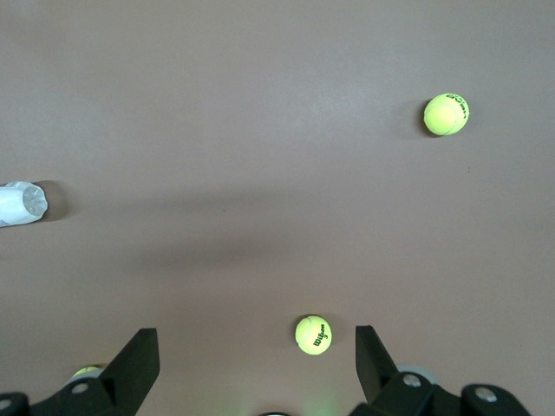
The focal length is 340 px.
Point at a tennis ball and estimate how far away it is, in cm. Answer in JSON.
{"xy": [313, 334], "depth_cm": 61.2}
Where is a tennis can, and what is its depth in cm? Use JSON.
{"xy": [21, 204], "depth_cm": 54.7}
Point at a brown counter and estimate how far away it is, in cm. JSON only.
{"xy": [260, 130], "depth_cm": 59.4}
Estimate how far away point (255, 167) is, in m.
0.608
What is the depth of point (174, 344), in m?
0.687
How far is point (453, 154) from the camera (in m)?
0.595
